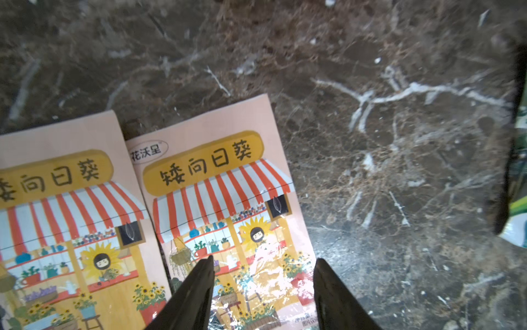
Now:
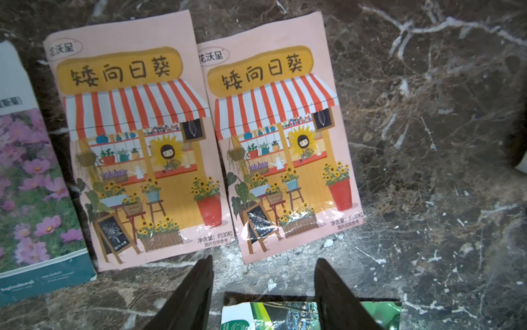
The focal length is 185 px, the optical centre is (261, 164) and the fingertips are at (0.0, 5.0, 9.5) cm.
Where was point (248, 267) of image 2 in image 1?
out of view
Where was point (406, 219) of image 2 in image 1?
[380, 302]
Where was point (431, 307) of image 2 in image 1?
out of view
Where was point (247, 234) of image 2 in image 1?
out of view
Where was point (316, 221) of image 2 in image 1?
[278, 319]
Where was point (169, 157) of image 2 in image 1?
[104, 267]
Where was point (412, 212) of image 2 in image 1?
[386, 295]
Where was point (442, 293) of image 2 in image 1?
out of view
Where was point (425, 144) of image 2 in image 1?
[396, 220]
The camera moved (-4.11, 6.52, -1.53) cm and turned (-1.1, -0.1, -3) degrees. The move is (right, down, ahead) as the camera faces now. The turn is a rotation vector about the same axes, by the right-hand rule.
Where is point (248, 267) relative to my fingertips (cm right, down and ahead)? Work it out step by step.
In image 1: out of view, so can't triangulate
Depth by eye ≈ 16.5 cm
Right of the camera ≈ -1.1 cm
Down from the camera ≈ 8.6 cm
From the fingertips = (right, down, depth) − fingertips = (-1.1, 8.6, 16.5) − (0.0, 5.0, 9.5) = (-1.1, 3.6, 7.0) cm
Between the fingers? no
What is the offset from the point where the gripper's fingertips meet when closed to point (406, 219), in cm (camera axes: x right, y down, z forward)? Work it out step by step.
In image 1: (380, 302)
Lens distortion: small
Without the rotation = (380, 302) rotated by (1.1, 0.1, 3) degrees = (372, 303)
Disparity in y = 303 − 219 = 84 px
Pixels from centre = 303 − 164 = 139 px
Depth = (focal length × move down − pixels from centre × move ahead) / disparity = (185 × 6.52 − 139 × (-1.53)) / 84 = (1206.2 − (-212.67)) / 84 = 1418.87 / 84 = 16.9 cm
Right of the camera ≈ 13.3 cm
Down from the camera ≈ 4.6 cm
From the fingertips = (right, down, depth) − fingertips = (13.3, 4.6, 16.9) − (0.0, 5.0, 9.5) = (13.3, -0.4, 7.4) cm
Between the fingers? no
